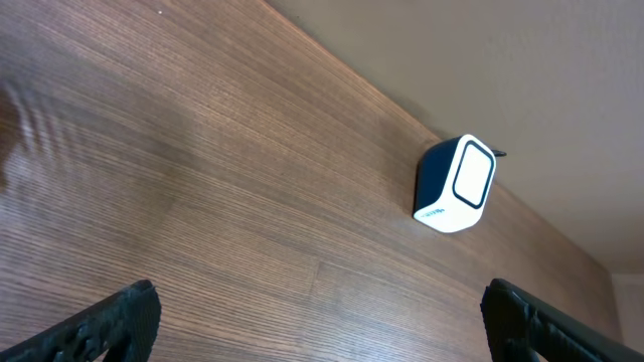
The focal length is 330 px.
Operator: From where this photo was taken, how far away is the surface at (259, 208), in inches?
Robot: 13.2 inches
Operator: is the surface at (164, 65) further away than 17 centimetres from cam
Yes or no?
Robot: yes
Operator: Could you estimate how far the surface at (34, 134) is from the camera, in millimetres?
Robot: 245 millimetres
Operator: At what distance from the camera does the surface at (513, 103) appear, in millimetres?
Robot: 478 millimetres
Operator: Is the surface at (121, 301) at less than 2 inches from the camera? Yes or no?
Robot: no
